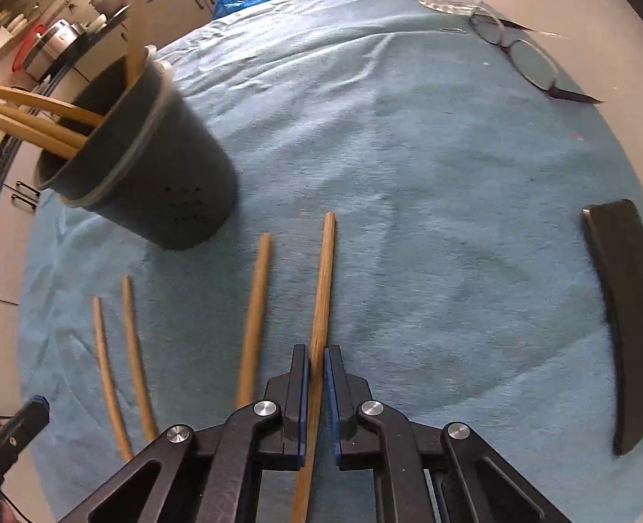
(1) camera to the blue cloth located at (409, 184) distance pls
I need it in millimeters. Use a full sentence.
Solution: Along the camera's viewing axis, the blue cloth located at (409, 184) is 143 millimeters out.
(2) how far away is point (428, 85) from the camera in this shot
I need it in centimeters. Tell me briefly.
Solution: The distance from the camera to point (428, 85) is 16.3 centimeters.
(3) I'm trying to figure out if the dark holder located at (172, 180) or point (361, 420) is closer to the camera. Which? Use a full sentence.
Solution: The dark holder located at (172, 180) and point (361, 420) differ in depth, and the closer of them is point (361, 420).
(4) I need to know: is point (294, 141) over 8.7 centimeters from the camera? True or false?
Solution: True.
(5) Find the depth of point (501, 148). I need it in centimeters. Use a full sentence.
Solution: In this image, the depth of point (501, 148) is roughly 13.9 centimeters.
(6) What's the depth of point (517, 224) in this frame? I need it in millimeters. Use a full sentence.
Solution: From where the picture was taken, point (517, 224) is about 124 millimeters away.
